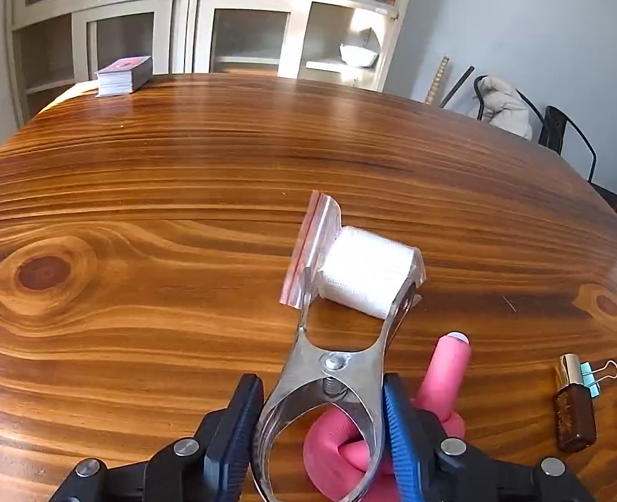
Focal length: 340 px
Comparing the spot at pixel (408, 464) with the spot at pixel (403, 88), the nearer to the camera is the spot at pixel (408, 464).
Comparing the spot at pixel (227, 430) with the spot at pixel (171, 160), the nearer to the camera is the spot at pixel (227, 430).
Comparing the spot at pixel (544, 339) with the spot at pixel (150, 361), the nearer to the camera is the spot at pixel (150, 361).
